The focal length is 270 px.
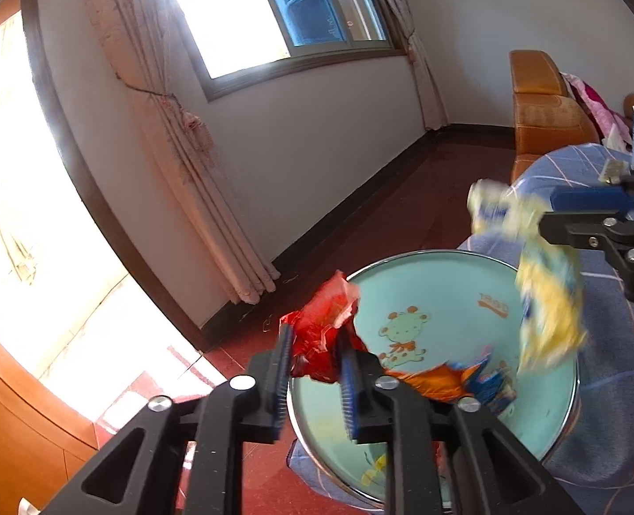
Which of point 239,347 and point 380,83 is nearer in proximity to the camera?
point 239,347

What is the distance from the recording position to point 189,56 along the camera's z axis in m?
0.727

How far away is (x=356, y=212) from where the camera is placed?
64.07 inches

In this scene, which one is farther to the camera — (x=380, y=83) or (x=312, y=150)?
(x=380, y=83)

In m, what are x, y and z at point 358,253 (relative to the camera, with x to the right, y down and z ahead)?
(0.203, -0.020, 1.312)

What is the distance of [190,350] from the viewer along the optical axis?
44.55 inches

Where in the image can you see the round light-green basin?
(453, 292)

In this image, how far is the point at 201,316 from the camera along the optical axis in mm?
1027

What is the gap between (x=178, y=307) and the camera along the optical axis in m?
0.944

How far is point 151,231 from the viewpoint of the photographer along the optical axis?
0.806 m

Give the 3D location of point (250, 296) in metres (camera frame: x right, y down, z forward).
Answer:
(-0.253, 0.148, 1.017)

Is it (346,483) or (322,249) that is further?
(322,249)

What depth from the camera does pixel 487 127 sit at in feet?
6.485

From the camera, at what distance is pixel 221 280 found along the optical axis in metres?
1.018

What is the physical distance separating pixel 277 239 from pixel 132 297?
1.426m

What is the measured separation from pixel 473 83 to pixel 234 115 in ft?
7.096

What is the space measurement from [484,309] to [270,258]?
1.086m

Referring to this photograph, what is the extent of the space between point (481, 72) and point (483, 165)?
98.7cm
